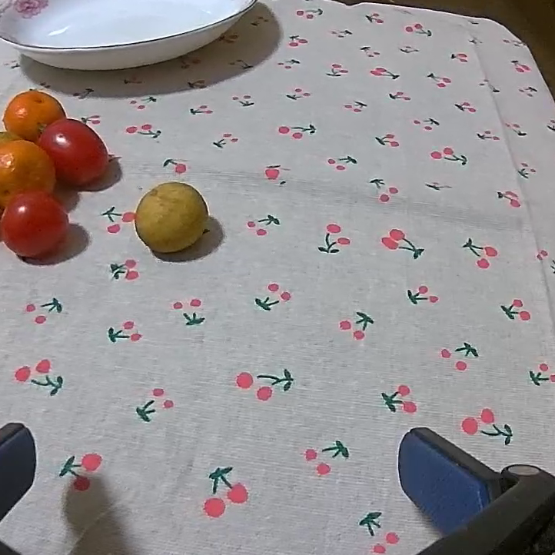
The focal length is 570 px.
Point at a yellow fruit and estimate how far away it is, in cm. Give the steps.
Pixel: (170, 221)
Opposite edges: (137, 234), (203, 201)
Size in the image = √((203 − 137)² + (234 − 201)²) = 74 px
Real size ≈ 2.9 cm
Depth = focal length × real size ÷ size in the image = 570 × 2.9 ÷ 74 = 22.3 cm
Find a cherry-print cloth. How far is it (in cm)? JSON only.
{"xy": [404, 259], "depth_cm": 23.2}
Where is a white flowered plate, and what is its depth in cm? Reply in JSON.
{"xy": [140, 9], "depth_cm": 39.5}
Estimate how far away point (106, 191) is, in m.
0.26
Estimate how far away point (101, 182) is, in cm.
26.8
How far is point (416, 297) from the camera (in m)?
0.22
